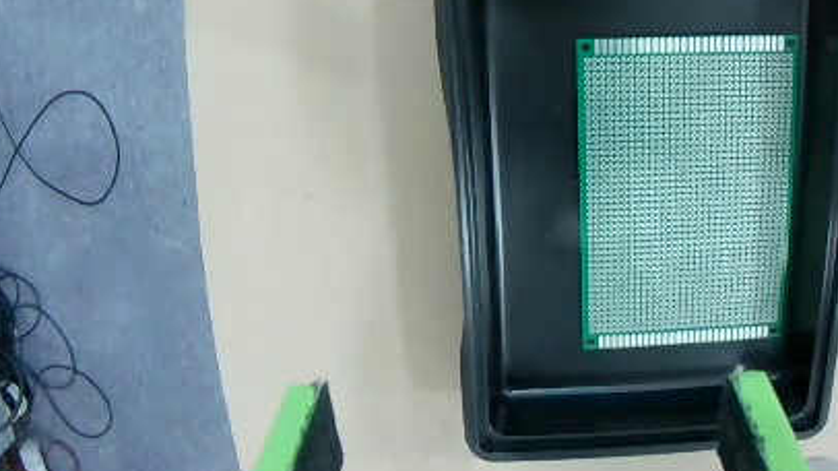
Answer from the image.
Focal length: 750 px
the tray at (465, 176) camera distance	0.231 meters
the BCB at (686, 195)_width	0.079 meters
